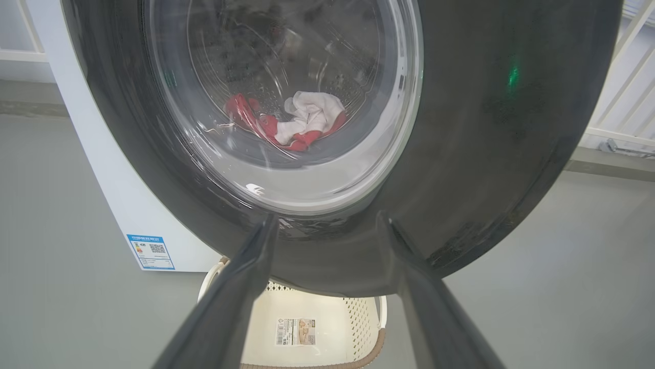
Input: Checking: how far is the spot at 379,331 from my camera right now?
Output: 38.5cm
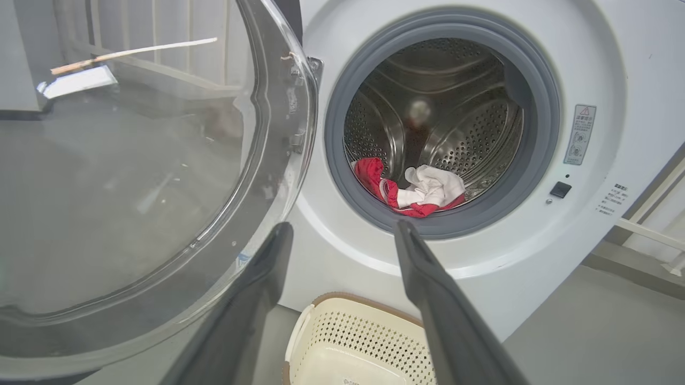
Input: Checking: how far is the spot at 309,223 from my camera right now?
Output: 47.8cm
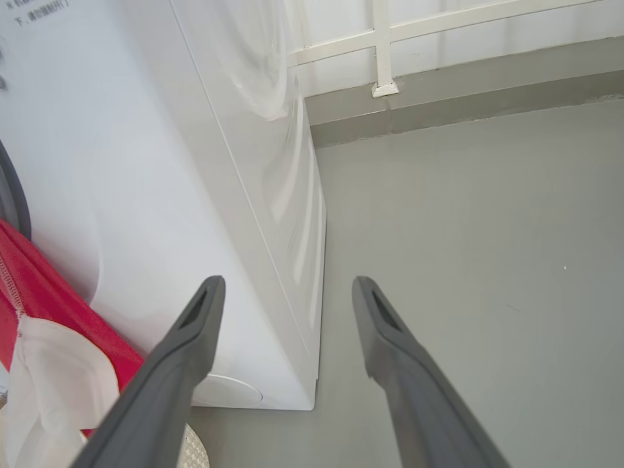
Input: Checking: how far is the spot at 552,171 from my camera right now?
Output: 66.8cm
